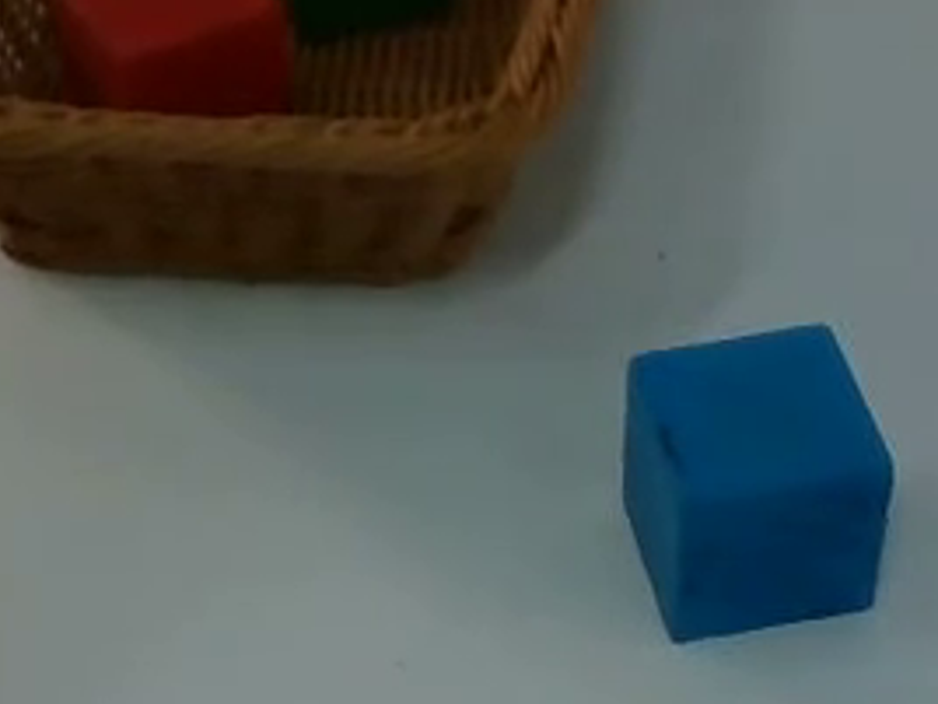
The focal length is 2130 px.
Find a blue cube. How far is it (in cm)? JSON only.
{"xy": [761, 478], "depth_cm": 47.3}
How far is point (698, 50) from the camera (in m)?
0.660
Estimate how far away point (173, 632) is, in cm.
52.2
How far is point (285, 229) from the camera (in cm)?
57.9
